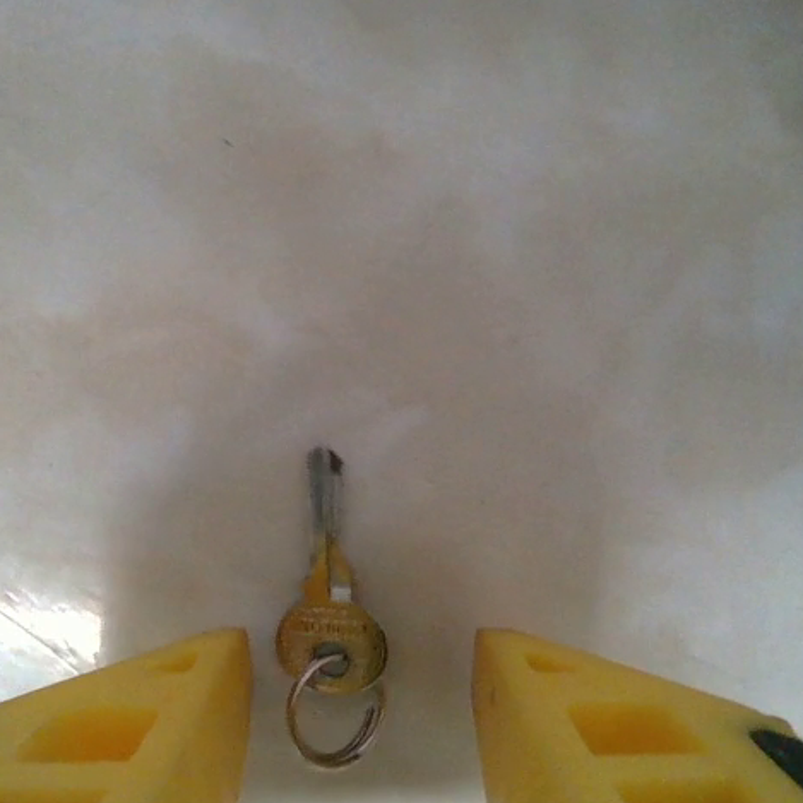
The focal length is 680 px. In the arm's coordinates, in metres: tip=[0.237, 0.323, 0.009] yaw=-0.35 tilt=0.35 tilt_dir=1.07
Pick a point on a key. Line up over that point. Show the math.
Key: at (327, 624)
Going straight down, the gripper lands at: (364, 662)
Gap right in the image: about -0.005 m
Gap up in the image: about 0.007 m
Image right, in the arm's axes = (cos(yaw), sin(yaw)) = (cos(-0.35), sin(-0.35)) = (0.939, -0.343)
Image up, in the arm's axes = (-sin(yaw), cos(yaw)) = (0.343, 0.939)
Move = gap right * image right + gap up * image up = -0.005 * (0.939, -0.343) + 0.007 * (0.343, 0.939) = (-0.002, 0.008) m
New position = tip + move = (0.237, 0.323) + (-0.002, 0.008) = (0.235, 0.331) m
Distance to move = sqrt((-0.002)^2 + 0.008^2) = 0.008 m
Already lined up (within 0.02 m)? 0.008 < 0.02, so yes
